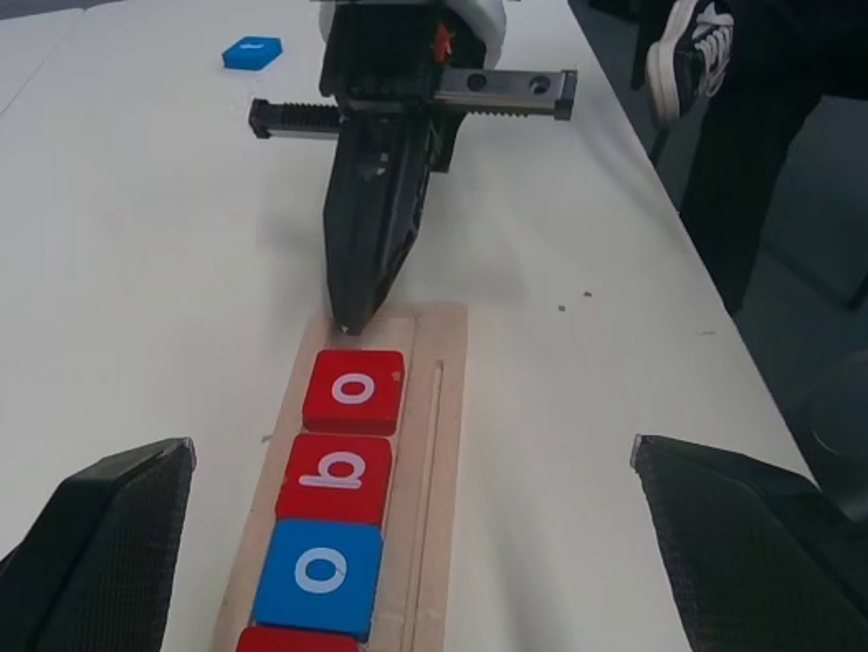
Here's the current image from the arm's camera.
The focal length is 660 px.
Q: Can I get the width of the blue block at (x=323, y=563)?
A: Roughly 3.0 centimetres.
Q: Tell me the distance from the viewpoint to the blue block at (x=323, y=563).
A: Close to 17.4 centimetres.
